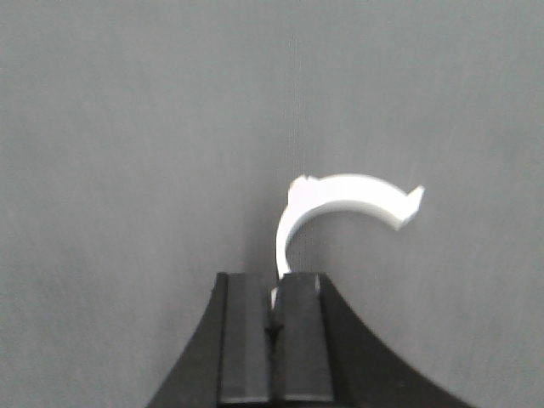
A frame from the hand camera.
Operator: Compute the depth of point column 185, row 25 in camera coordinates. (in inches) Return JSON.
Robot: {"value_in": 17.8}
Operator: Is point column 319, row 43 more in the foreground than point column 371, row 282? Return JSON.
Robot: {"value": false}
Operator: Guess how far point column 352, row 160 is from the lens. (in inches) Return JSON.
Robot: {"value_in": 14.6}
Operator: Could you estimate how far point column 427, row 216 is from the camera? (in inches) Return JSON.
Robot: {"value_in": 13.5}
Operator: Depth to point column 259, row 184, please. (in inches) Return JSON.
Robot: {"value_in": 14.4}
